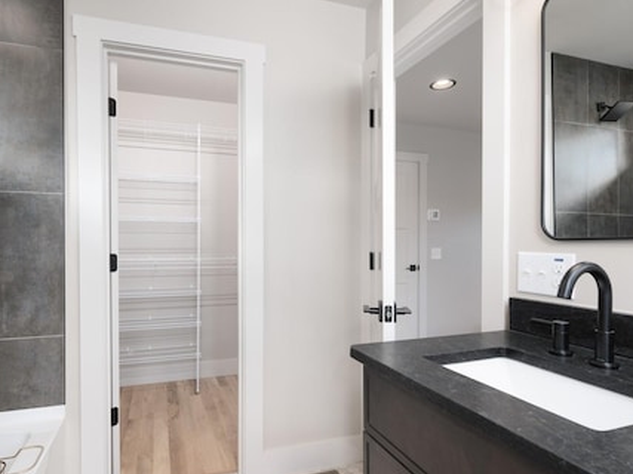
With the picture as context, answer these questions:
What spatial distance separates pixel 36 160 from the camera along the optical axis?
5.53ft

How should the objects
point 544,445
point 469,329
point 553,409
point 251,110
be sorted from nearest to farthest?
point 544,445 → point 553,409 → point 251,110 → point 469,329

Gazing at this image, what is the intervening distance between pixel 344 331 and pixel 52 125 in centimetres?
176

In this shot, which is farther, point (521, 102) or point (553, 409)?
point (521, 102)

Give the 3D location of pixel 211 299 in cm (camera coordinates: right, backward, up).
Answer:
(-98, -352, -58)

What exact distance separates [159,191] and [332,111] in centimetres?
187

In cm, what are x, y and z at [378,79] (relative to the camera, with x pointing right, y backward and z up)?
(23, -154, 60)

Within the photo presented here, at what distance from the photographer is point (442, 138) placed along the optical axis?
4.34 metres

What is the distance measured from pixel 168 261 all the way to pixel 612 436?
3227mm

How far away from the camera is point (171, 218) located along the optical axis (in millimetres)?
3325

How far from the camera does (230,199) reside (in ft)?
11.8

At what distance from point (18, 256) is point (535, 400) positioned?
1.99 m

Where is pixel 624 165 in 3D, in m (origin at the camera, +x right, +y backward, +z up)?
(0.78, -1.05, 0.18)

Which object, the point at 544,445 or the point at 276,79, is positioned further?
the point at 276,79

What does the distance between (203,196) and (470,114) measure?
8.62 feet

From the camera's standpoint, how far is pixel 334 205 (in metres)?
2.23

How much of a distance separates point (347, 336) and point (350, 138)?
113 centimetres

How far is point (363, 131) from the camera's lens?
88.4 inches

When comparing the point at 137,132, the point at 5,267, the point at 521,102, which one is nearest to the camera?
the point at 521,102

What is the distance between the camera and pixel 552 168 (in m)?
1.23

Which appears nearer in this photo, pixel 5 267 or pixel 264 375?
pixel 5 267

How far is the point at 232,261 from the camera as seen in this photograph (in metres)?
3.58

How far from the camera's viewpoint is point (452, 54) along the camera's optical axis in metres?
2.61
